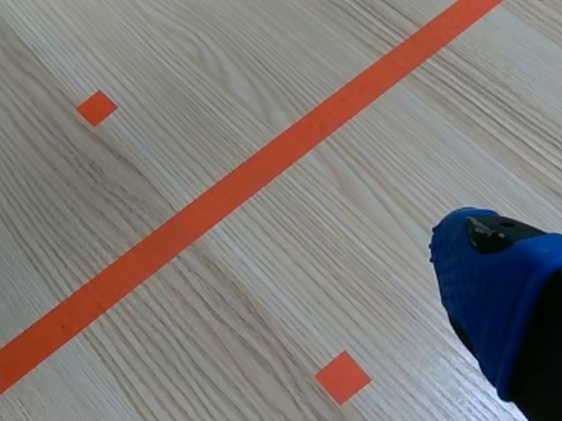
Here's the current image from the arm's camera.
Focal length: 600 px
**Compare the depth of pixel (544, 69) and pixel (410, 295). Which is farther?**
pixel (544, 69)

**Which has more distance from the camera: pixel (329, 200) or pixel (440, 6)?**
pixel (440, 6)

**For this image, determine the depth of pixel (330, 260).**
~32.0 cm

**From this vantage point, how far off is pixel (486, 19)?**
~39.1 cm

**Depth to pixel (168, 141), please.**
~35.7 cm

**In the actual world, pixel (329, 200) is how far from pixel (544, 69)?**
~16.1 cm

